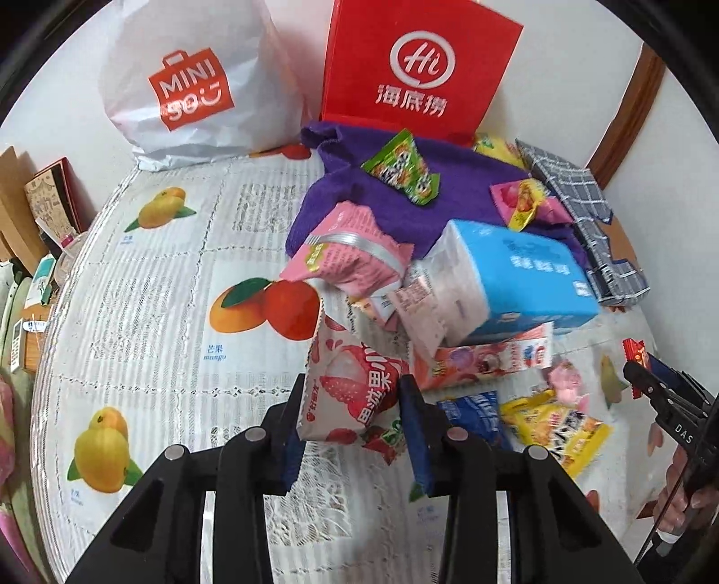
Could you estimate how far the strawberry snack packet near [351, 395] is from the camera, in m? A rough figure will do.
0.10 m

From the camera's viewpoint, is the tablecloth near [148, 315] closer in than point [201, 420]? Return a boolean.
false

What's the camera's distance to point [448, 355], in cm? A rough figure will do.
18 cm

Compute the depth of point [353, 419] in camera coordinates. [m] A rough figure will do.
0.09 m

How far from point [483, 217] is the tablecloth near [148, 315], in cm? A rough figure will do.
36 cm

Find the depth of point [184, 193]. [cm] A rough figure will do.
24 cm

